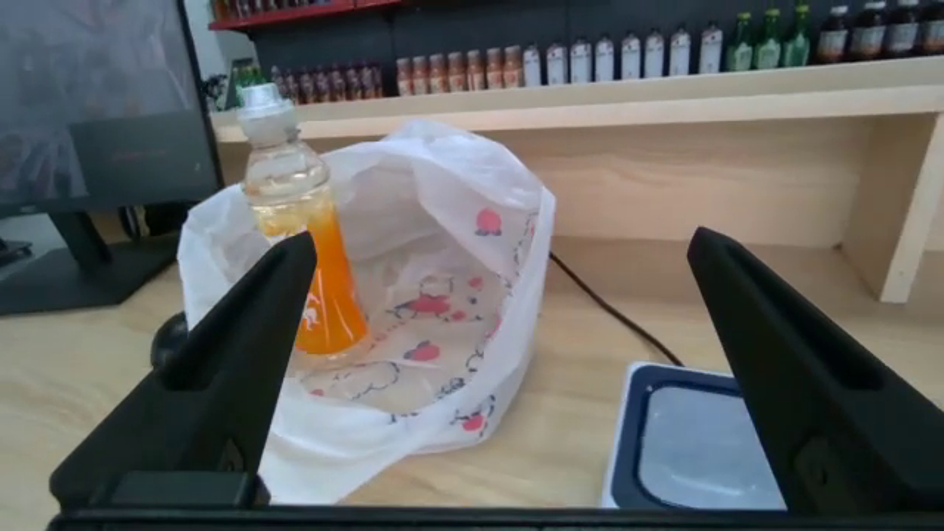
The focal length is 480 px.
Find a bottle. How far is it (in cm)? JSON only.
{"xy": [286, 183], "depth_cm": 36.1}
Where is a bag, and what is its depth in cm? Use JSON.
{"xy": [444, 204], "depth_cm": 44.5}
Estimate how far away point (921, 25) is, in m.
1.384
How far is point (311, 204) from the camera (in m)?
0.371
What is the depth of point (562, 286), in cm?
49.9
